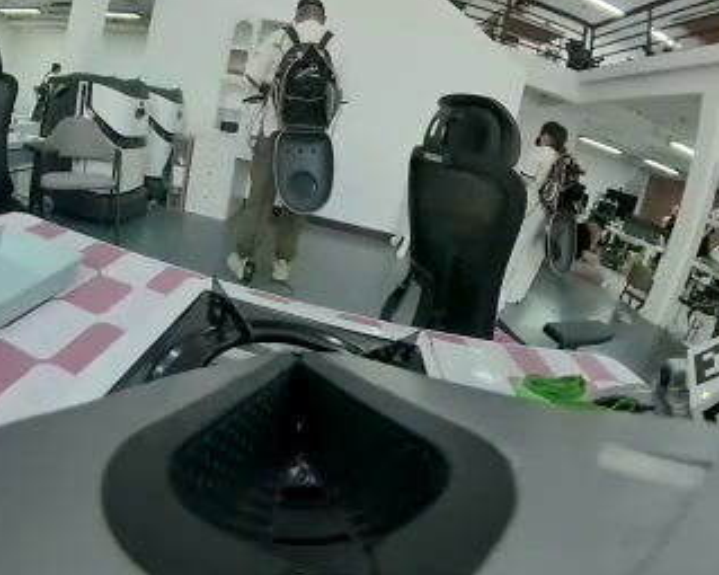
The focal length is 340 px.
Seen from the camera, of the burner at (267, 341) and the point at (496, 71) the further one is the point at (496, 71).
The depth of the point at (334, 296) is 220 cm.
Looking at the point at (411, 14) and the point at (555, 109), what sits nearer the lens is the point at (411, 14).
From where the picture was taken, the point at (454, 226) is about 87 cm away.
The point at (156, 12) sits 217 cm from the camera.
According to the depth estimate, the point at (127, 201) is 205 cm from the camera.
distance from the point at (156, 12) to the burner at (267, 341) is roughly 376 cm
